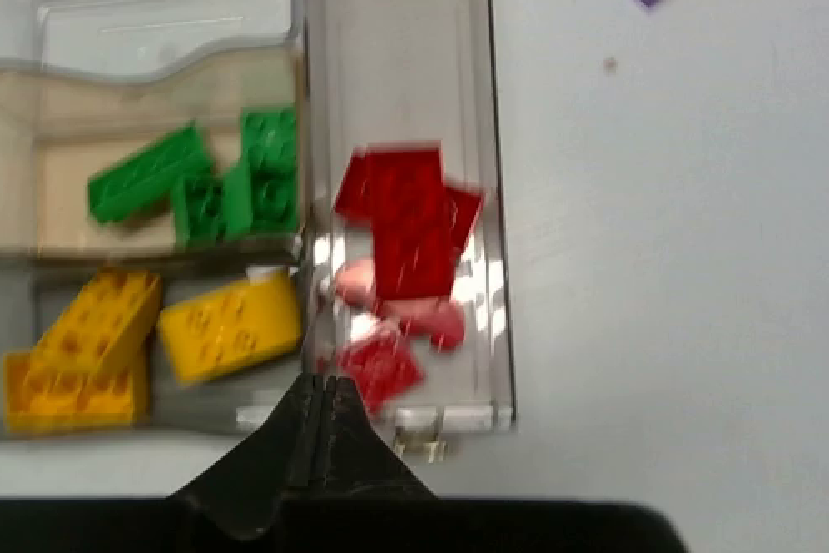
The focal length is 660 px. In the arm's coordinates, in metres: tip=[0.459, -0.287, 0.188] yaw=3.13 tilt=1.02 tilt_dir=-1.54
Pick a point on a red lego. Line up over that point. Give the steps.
Red lego: at (380, 362)
Going straight down, the gripper lands at: (364, 399)
Error right in the image ≈ 0.009 m
Error up in the image ≈ 0.016 m
Image right, in the arm's axes = (cos(yaw), sin(yaw)) = (cos(3.13), sin(3.13)) = (-1.000, 0.012)
Image up, in the arm's axes = (-sin(yaw), cos(yaw)) = (-0.012, -1.000)
Move = error right × image right + error up × image up = 0.009 × (-1.000, 0.012) + 0.016 × (-0.012, -1.000) = (-0.009, -0.016) m
New position = tip + move = (0.459, -0.287) + (-0.009, -0.016) = (0.450, -0.303) m
Distance to move = √((-0.009)² + (-0.016)²) = 0.018 m
Lined up to begin with (within 0.02 m)? 0.018 < 0.02, so yes
